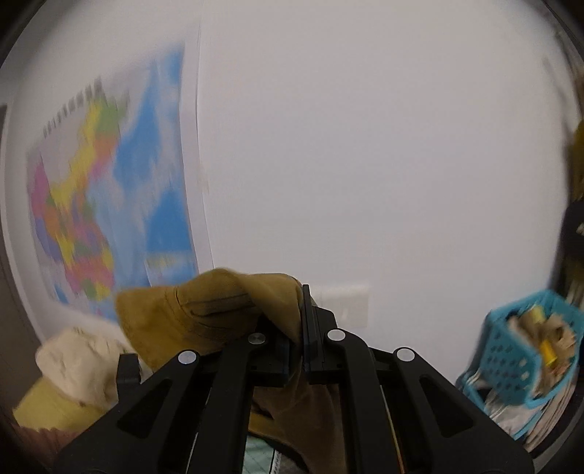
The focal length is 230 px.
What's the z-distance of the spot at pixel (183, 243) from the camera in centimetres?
38 cm
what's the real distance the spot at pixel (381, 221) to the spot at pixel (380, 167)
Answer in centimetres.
9 cm
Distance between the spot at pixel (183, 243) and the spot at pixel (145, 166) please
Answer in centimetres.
17 cm
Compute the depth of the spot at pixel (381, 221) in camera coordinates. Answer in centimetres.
34 cm
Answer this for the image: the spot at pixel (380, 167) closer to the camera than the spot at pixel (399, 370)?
no
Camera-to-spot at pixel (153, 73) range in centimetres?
29 cm
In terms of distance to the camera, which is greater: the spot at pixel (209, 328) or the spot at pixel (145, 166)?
the spot at pixel (145, 166)
